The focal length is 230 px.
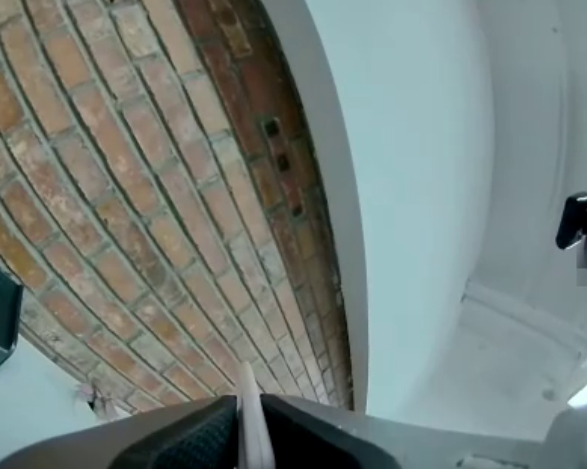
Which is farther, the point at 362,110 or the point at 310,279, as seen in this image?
the point at 310,279

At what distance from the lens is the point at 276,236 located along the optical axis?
54.5cm

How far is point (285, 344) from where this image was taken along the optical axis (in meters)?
0.663

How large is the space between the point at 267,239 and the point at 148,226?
26.4 centimetres

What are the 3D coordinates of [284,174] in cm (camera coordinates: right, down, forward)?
(-1.9, -13.7, 52.3)

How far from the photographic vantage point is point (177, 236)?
0.392 m

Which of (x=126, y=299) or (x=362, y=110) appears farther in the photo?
(x=362, y=110)

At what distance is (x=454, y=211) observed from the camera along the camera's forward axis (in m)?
0.962

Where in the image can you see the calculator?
(248, 424)

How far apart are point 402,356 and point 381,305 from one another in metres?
0.663

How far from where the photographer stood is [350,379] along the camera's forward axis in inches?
42.39

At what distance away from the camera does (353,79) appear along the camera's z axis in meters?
0.397

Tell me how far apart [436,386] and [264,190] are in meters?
3.568

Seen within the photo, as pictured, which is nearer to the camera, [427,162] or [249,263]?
[249,263]

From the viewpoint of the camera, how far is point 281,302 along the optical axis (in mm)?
606

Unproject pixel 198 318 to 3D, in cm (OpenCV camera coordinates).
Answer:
(-20.9, 18.5, 45.1)

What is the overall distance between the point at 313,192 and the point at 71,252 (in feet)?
1.752

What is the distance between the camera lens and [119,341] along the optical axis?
1.110 ft
